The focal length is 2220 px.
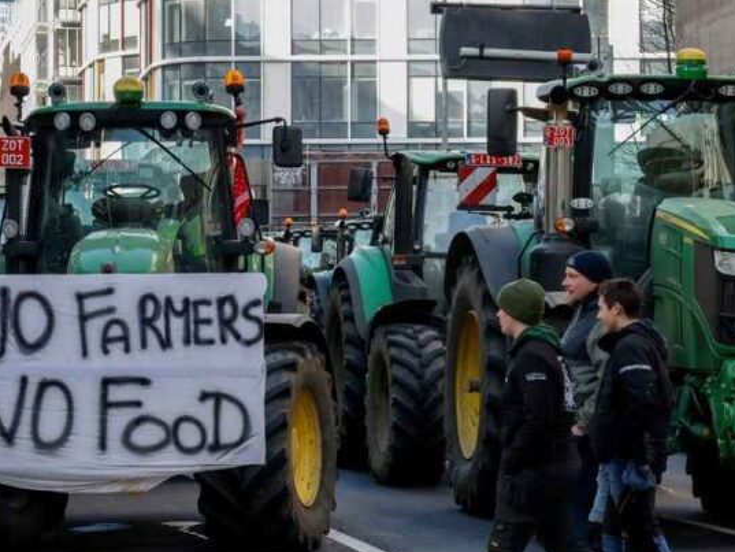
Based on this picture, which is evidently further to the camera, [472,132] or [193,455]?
[472,132]

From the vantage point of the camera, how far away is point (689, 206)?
13965 mm

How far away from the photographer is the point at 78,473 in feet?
41.2

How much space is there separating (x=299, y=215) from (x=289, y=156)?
60527 mm

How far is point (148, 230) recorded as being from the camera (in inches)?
563

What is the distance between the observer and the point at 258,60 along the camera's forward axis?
78.0 metres

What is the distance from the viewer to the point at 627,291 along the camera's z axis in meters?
10.4

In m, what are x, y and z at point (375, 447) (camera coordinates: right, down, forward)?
(0.07, 1.42, 18.49)

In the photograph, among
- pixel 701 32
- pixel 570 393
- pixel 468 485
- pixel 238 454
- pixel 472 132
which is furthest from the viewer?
pixel 472 132

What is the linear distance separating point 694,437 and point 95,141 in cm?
446

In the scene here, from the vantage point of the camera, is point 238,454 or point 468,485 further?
point 468,485

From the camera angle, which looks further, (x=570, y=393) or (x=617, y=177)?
(x=617, y=177)

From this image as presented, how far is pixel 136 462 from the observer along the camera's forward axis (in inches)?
498

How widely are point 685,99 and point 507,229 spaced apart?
6.03 feet

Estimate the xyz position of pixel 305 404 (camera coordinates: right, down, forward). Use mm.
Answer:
(-379, 792, 13688)

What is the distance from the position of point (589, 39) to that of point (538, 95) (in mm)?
16922

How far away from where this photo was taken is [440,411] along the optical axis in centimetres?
1760

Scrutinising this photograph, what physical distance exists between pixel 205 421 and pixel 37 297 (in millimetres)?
1199

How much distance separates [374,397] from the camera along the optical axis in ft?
60.8

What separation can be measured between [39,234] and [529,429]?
18.8 feet

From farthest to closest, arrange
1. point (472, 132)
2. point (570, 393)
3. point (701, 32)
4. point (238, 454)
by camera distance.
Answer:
1. point (472, 132)
2. point (701, 32)
3. point (238, 454)
4. point (570, 393)

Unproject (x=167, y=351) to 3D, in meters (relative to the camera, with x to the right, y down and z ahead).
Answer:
(-1.15, 0.43, 12.79)

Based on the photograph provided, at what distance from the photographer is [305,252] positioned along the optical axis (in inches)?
1309
